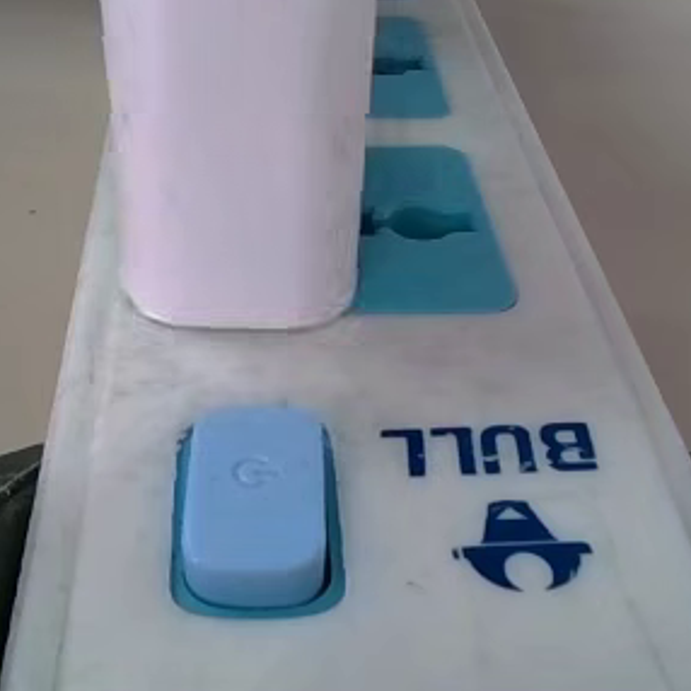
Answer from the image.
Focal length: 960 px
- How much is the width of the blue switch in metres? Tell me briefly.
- To fit around the blue switch, the fingers should spread 0.012 m.
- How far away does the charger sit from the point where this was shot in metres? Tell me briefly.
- The charger sits 0.072 m from the camera.
